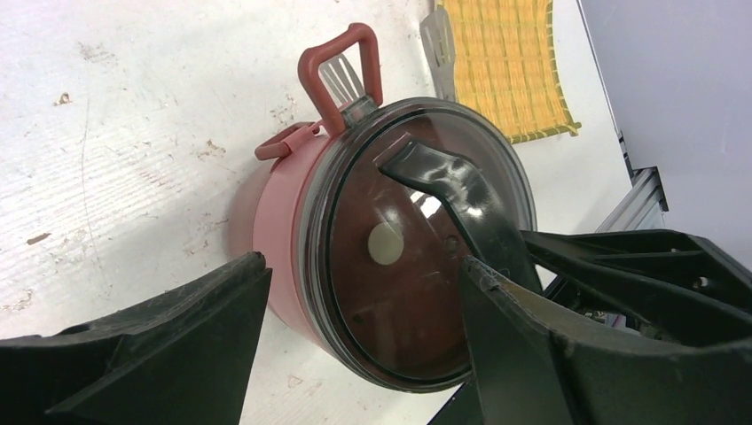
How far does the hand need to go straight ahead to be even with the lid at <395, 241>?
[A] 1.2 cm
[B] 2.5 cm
B

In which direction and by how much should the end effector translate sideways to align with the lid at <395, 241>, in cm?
Right by 1.5 cm

